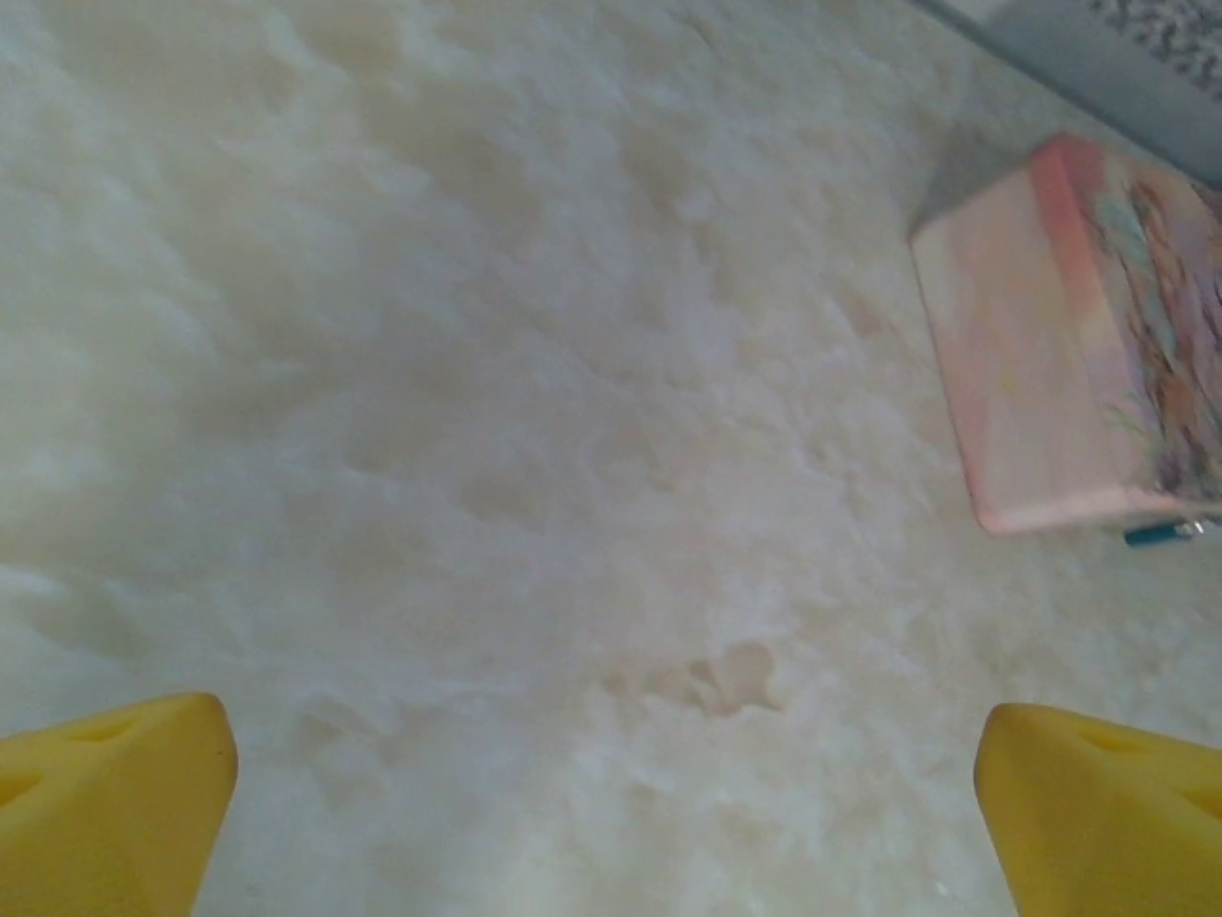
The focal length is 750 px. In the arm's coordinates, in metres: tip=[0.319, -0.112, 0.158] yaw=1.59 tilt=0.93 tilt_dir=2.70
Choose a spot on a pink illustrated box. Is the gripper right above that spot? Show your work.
Pink illustrated box: pixel (1072, 285)
Spot straight below the gripper: (341, 732)
Offset right in the image ≈ 0.277 m
Offset up in the image ≈ 0.192 m
Image right, in the arm's axes = (cos(yaw), sin(yaw)) = (cos(1.59), sin(1.59)) = (-0.019, 1.000)
Image up, in the arm's axes = (-sin(yaw), cos(yaw)) = (-1.000, -0.019)
Move = offset right · image right + offset up · image up = 0.277 · (-0.019, 1.000) + 0.192 · (-1.000, -0.019) = (-0.197, 0.273) m
New position = tip + move = (0.319, -0.112) + (-0.197, 0.273) = (0.122, 0.161) m
Distance to move = √((-0.197)² + 0.273²) = 0.337 m
Lined up (within 0.02 m)? 0.337 ≥ 0.02, so no
